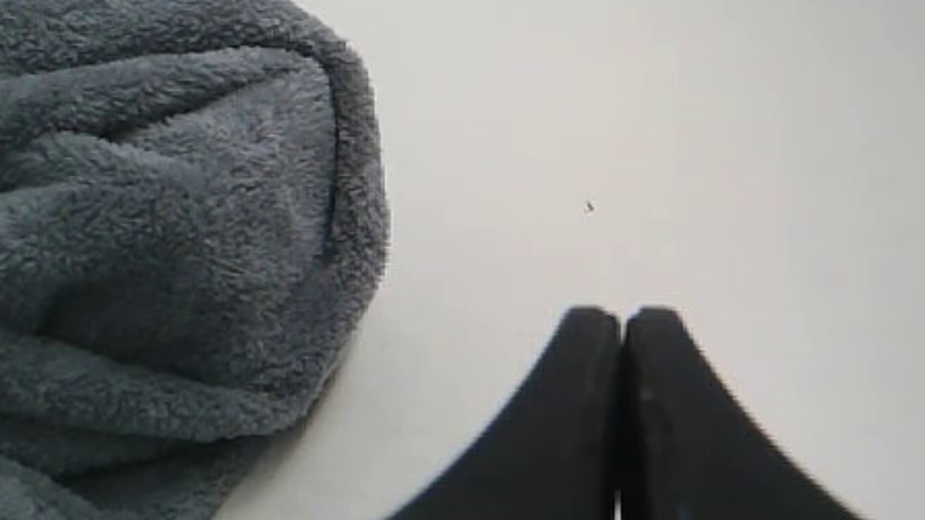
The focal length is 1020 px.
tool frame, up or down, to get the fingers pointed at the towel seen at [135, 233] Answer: down
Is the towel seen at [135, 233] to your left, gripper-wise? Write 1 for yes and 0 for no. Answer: 1
